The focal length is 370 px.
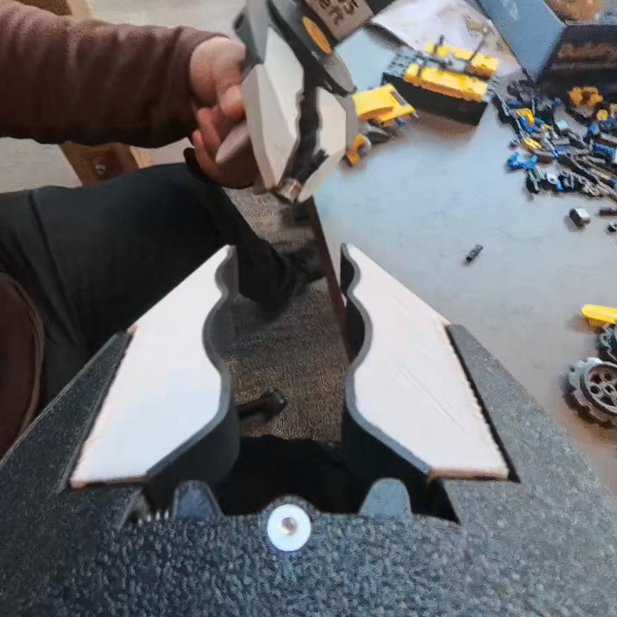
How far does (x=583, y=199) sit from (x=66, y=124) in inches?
17.47

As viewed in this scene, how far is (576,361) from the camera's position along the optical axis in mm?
249

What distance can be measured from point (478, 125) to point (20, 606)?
0.431m

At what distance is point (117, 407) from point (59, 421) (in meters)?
0.010

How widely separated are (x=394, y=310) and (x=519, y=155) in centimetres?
32.6

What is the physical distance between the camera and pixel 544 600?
0.160 feet

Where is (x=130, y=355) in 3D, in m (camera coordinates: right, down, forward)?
(-0.041, 0.010, 0.084)

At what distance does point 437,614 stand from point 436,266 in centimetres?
25.6

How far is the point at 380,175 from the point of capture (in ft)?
1.065

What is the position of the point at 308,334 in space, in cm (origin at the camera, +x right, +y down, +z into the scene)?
(-0.3, 6.5, 100.0)

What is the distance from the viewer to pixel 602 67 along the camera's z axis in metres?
0.383

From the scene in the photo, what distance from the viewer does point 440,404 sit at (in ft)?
0.254

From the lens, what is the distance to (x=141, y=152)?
114.9 centimetres

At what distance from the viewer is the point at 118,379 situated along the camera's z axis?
78 mm

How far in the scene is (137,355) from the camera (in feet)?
0.277

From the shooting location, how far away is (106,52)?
0.875ft

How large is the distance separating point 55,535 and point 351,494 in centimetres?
31.5

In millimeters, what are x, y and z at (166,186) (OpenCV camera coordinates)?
(-188, -160, 474)
